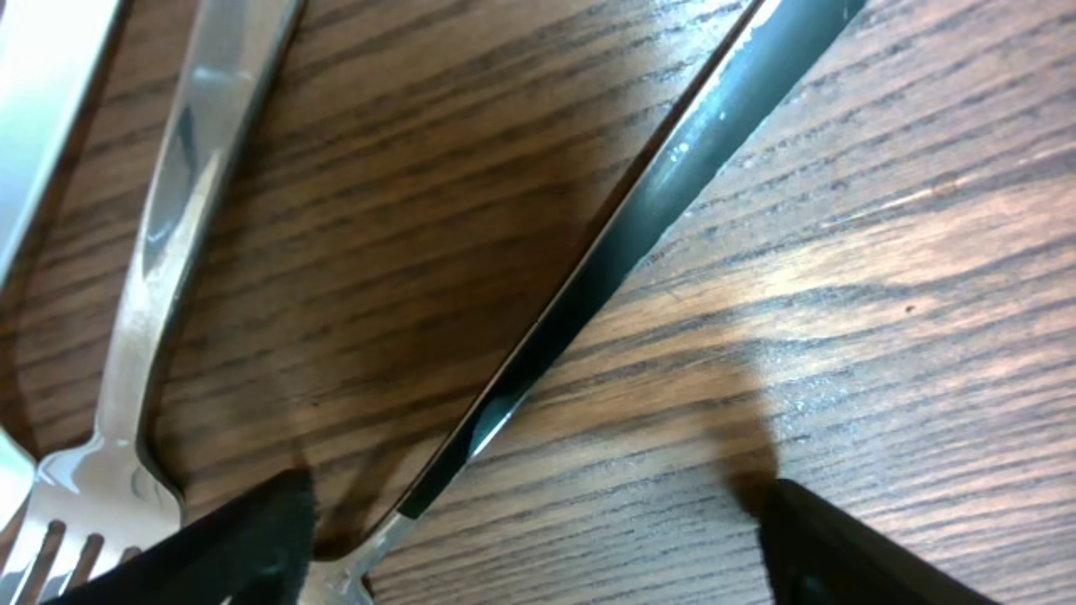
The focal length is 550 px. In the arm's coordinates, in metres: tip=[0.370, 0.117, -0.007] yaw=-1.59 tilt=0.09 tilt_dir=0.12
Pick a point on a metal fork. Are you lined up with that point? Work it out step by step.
Metal fork: at (103, 493)
Where the gripper would land: (534, 490)
Offset right in the picture: about -0.077 m
Offset up in the picture: about 0.000 m
Picture right, in the arm's axes = (cos(yaw), sin(yaw)) = (cos(-1.59), sin(-1.59)) = (-0.019, -1.000)
Picture up, in the arm's axes = (-sin(yaw), cos(yaw)) = (1.000, -0.019)
Move = offset right * picture right + offset up * picture up = -0.077 * (-0.019, -1.000) + 0.000 * (1.000, -0.019) = (0.001, 0.077) m
New position = tip + move = (0.370, 0.117) + (0.001, 0.077) = (0.371, 0.194) m
Length of the move = sqrt(0.001^2 + 0.077^2) = 0.077 m
Lined up (within 0.02 m)? 0.077 >= 0.02, so no
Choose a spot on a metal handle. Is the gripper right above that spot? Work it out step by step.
Metal handle: at (241, 26)
Where the gripper would land: (534, 490)
Offset right in the picture: about -0.038 m
Offset up in the picture: about 0.074 m
Picture right, in the arm's axes = (cos(yaw), sin(yaw)) = (cos(-1.59), sin(-1.59)) = (-0.019, -1.000)
Picture up, in the arm's axes = (-sin(yaw), cos(yaw)) = (1.000, -0.019)
Move = offset right * picture right + offset up * picture up = -0.038 * (-0.019, -1.000) + 0.074 * (1.000, -0.019) = (0.075, 0.037) m
New position = tip + move = (0.370, 0.117) + (0.075, 0.037) = (0.445, 0.154) m
Length of the move = sqrt(0.075^2 + 0.037^2) = 0.084 m
Lined up (within 0.02 m)? 0.084 >= 0.02, so no
